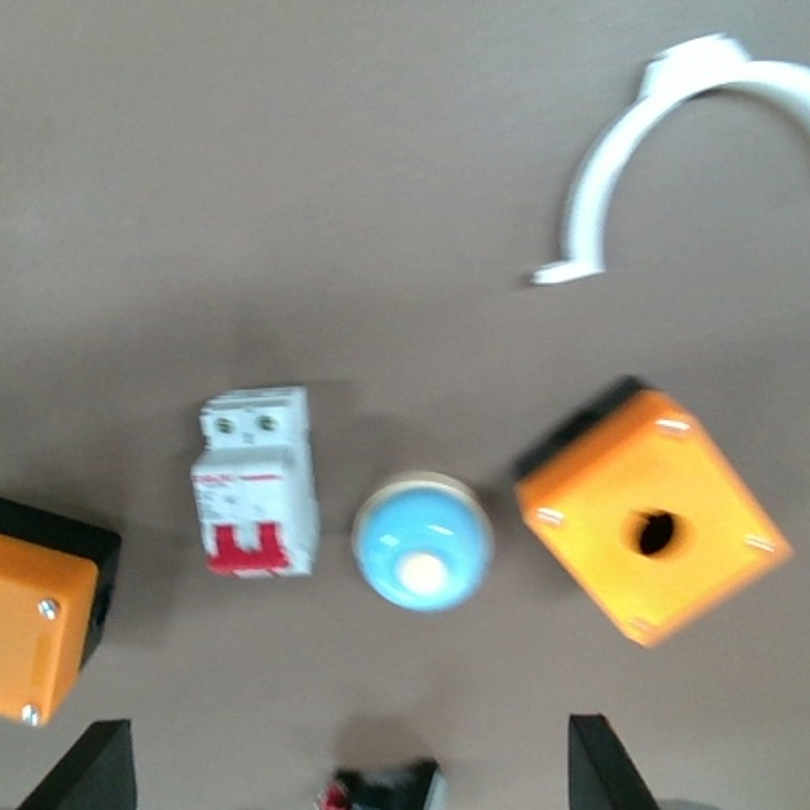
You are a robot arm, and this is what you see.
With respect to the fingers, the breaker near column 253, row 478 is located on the left.
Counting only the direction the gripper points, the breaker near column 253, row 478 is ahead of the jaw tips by 134mm.
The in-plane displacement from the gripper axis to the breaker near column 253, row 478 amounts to 46mm left and 38mm up.
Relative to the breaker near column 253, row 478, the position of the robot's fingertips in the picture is lower.
